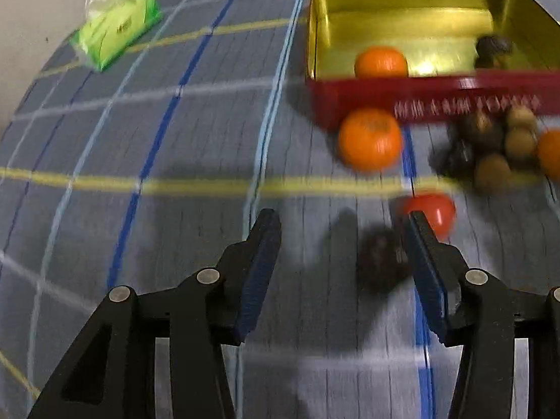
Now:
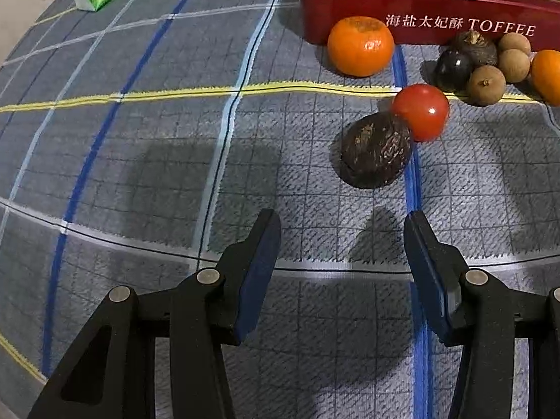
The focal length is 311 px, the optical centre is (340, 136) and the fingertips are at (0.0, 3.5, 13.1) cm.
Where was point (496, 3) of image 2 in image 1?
[500, 86]
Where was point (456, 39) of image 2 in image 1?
[463, 123]
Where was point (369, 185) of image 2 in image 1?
[382, 290]
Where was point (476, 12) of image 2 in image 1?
[482, 93]
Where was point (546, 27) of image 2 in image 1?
[551, 94]
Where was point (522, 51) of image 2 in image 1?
[527, 128]
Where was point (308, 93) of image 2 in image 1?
[322, 197]
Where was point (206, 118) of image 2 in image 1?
[227, 220]
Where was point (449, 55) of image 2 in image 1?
[456, 149]
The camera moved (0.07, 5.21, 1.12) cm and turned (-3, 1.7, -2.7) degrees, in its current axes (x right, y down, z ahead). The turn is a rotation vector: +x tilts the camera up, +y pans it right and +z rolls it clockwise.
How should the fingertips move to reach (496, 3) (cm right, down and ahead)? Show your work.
Same point in image 1: (500, 86)
Lens distortion: too large to triangulate
Depth by eye ≈ 18.5 cm
Right of the camera ≈ 11.0 cm
Down from the camera ≈ -9.4 cm
Offset = (right, down, depth) - fingertips = (11.0, -9.4, 18.5) - (0.0, 3.5, 13.1) = (11.0, -12.9, 5.4) cm
Between the fingers? no
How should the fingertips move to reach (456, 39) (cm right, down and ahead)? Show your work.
Same point in image 1: (463, 123)
Lens distortion: too large to triangulate
Depth by eye ≈ 19.9 cm
Right of the camera ≈ 8.1 cm
Down from the camera ≈ -6.8 cm
Offset = (right, down, depth) - fingertips = (8.1, -6.8, 19.9) - (0.0, 3.5, 13.1) = (8.1, -10.3, 6.8) cm
Between the fingers? no
